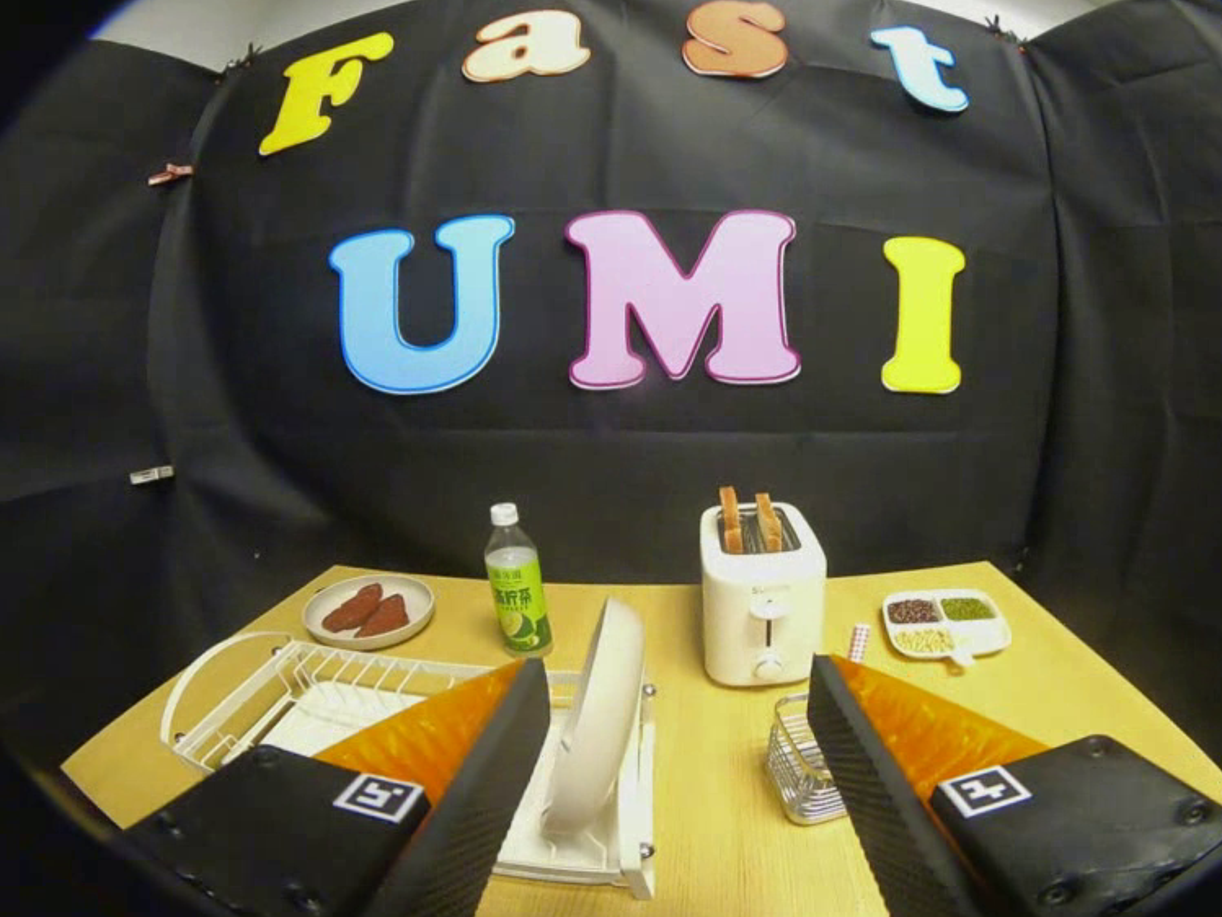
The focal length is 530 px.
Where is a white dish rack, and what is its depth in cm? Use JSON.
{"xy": [320, 692], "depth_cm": 42.8}
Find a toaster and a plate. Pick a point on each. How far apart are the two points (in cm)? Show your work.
Toaster: at (762, 586), depth ≈ 47.2 cm
Plate: at (400, 586), depth ≈ 69.8 cm
Offset in the image plane ≈ 50.5 cm
Depth offset = 69.8 − 47.2 = 22.6 cm
Total distance = √(offset in the image plane² + depth offset²) = √(50.5² + 22.6²) = 55.3 cm
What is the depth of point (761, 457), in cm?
83.2
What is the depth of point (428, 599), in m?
0.664
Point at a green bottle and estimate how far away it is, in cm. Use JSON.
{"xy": [509, 553], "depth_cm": 54.1}
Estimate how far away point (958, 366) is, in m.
0.839
